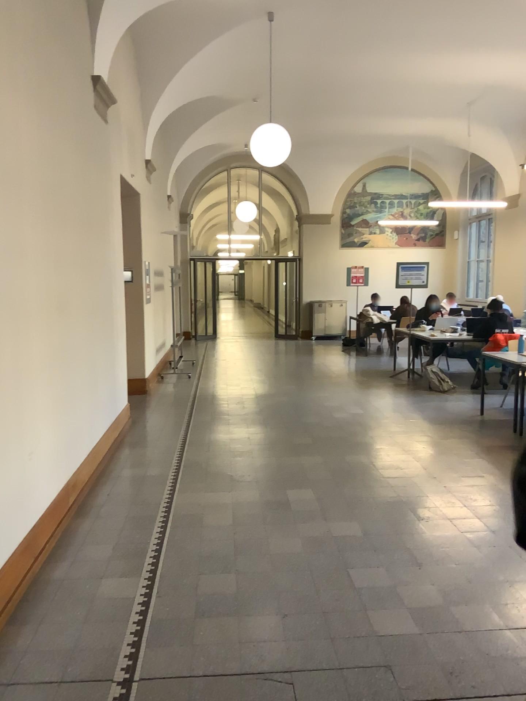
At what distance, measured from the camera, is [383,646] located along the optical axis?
8.06ft

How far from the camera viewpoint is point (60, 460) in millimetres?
3633

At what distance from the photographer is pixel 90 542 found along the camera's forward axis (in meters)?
3.41

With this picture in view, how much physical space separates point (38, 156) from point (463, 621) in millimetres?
3228

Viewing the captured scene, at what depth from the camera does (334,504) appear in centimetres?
400

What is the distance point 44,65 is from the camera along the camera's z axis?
3.43 metres

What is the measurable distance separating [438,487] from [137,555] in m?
2.23

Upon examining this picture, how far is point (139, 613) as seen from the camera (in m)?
2.69

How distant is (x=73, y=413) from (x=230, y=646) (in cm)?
209

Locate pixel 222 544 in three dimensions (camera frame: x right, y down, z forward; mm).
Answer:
(-233, 1179, 3393)

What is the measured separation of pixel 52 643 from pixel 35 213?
2143mm

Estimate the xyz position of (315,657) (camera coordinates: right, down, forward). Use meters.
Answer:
(0.22, 1.29, 2.39)

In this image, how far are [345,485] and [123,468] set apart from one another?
179 cm

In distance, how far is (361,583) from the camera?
116 inches

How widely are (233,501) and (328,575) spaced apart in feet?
3.81

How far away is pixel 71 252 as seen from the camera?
398cm

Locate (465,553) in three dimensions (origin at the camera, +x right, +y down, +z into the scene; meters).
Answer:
(1.15, 1.19, 3.28)

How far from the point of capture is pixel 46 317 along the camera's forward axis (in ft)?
11.1
